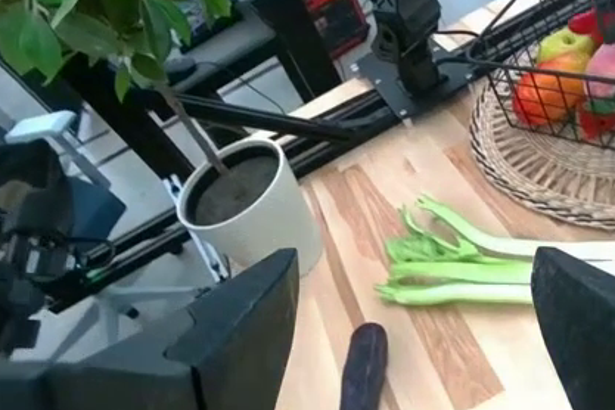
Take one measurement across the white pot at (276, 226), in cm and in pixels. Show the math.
Physical size: about 11.5 cm
Edge pixels: (203, 239), (302, 192)
Apparent size = sqrt((302 - 203)^2 + (239 - 192)^2) = 110 px
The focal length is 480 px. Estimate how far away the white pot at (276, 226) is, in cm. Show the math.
Distance = focal length * physical size / apparent size = 480 * 11.5 / 110 = 50.2 cm
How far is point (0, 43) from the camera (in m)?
0.316
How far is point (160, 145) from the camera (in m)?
0.617
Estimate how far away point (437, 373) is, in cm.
43.8
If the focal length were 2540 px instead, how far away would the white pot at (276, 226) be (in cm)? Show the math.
Distance = focal length * physical size / apparent size = 2540 * 11.5 / 110 = 265.5 cm
